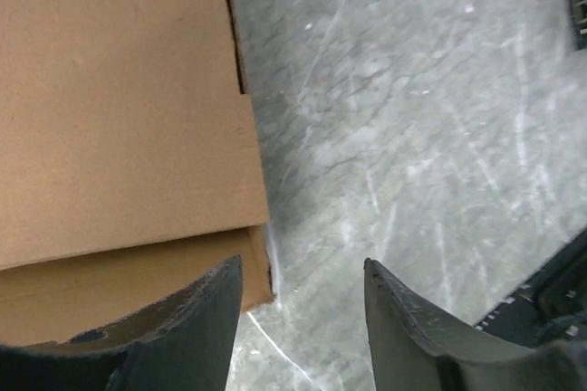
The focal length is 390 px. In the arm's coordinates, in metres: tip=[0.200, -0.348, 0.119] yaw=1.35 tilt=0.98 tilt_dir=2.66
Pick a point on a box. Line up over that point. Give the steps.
Box: pixel (102, 195)
Going straight down, the gripper lands at: (256, 255)
Error right in the image: about -0.074 m
Error up in the image: about 0.027 m
Image right, in the arm's axes = (cos(yaw), sin(yaw)) = (cos(1.35), sin(1.35)) = (0.219, 0.976)
Image up, in the arm's axes = (-sin(yaw), cos(yaw)) = (-0.976, 0.219)
Move = error right * image right + error up * image up = -0.074 * (0.219, 0.976) + 0.027 * (-0.976, 0.219) = (-0.043, -0.066) m
Target = tip + move = (0.200, -0.348) + (-0.043, -0.066) = (0.157, -0.414) m
Length of the move = sqrt((-0.043)^2 + (-0.066)^2) = 0.079 m
Lined up to begin with (within 0.02 m)? 0.079 >= 0.02, so no
